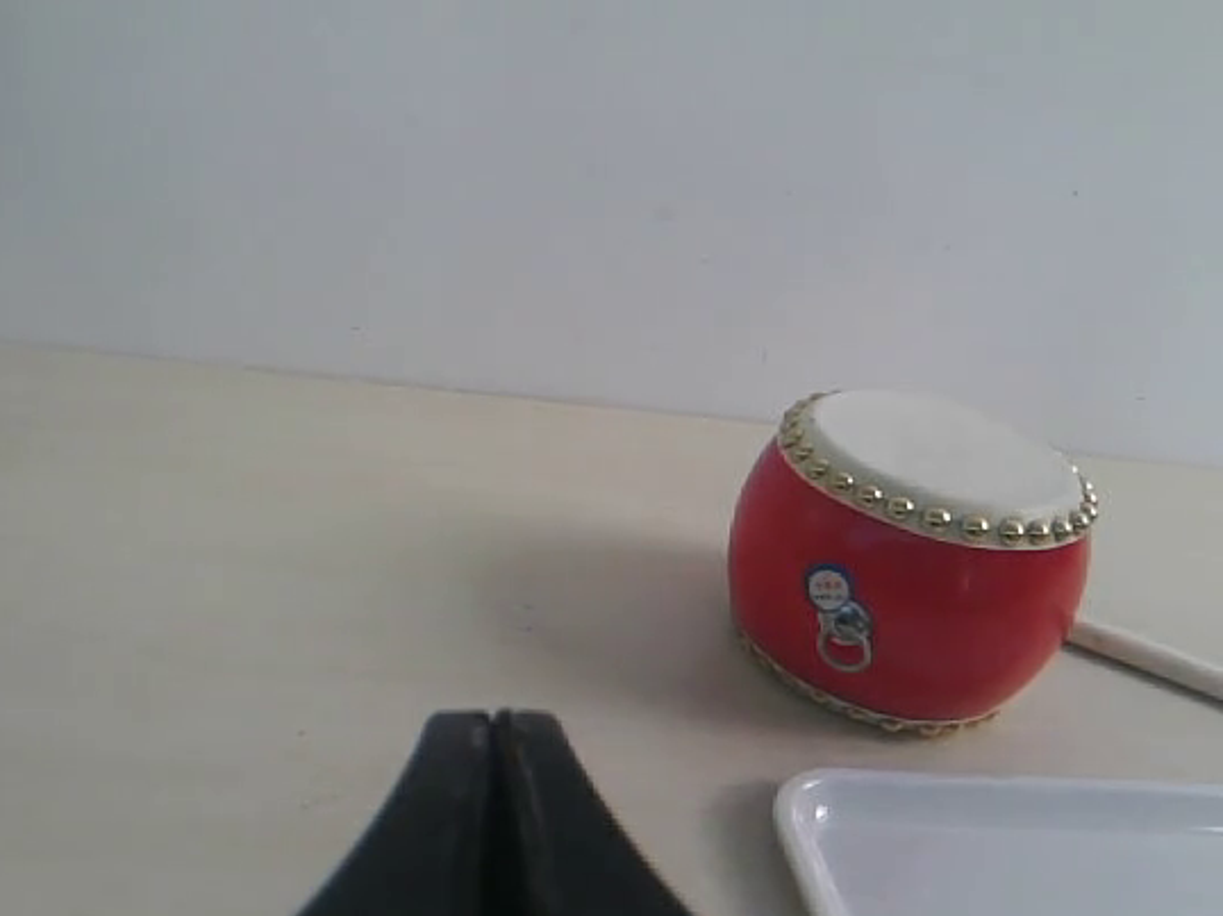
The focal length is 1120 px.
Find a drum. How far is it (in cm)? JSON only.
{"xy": [905, 562], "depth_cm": 44.3}
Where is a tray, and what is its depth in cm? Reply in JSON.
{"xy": [837, 912], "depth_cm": 38.7}
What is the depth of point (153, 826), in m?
0.385
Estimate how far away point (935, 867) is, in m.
0.417
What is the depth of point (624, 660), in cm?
50.6
